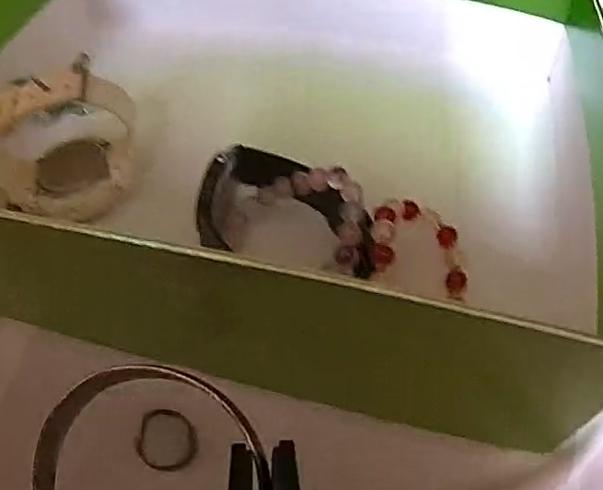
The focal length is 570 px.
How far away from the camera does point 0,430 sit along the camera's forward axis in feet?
0.552

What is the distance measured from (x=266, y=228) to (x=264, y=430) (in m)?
0.079

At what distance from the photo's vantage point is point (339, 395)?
0.163 meters

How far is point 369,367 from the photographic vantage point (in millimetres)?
143

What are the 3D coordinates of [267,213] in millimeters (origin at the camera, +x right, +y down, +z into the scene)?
(-13, -12, 221)

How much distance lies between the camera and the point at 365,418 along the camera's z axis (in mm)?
171

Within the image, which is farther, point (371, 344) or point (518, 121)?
point (518, 121)

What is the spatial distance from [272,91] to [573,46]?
0.143 metres

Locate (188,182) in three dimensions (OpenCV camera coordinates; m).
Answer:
(-0.047, -0.026, 0.232)

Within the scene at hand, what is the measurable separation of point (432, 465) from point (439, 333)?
0.205 ft

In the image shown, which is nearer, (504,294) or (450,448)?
(450,448)

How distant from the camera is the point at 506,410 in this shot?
14.3 centimetres

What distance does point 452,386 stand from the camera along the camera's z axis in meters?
0.139

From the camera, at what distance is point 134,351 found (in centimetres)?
18.2

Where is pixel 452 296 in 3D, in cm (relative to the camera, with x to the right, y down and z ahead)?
(5.4, 1.7, 19.6)

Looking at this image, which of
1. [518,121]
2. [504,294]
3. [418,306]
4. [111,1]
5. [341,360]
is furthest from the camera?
[111,1]

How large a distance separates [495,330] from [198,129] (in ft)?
0.580

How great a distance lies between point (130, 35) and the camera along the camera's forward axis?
304 mm

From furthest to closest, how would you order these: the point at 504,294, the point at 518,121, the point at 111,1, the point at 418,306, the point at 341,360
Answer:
1. the point at 111,1
2. the point at 518,121
3. the point at 504,294
4. the point at 341,360
5. the point at 418,306

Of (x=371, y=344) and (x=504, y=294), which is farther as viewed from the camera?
(x=504, y=294)

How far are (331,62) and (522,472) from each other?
0.688 ft

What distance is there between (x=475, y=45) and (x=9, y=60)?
235 mm

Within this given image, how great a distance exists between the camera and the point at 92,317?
0.169m
